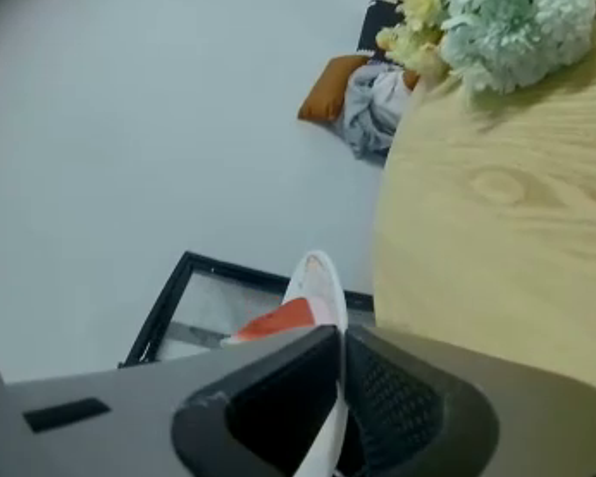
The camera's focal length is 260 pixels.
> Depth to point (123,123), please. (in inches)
32.4 in
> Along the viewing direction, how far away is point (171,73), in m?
0.871 m
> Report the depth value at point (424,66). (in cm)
25.4 cm
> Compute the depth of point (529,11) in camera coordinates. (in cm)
8.5 cm
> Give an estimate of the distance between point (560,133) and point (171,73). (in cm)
117.1 cm
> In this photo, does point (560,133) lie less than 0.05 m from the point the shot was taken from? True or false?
False
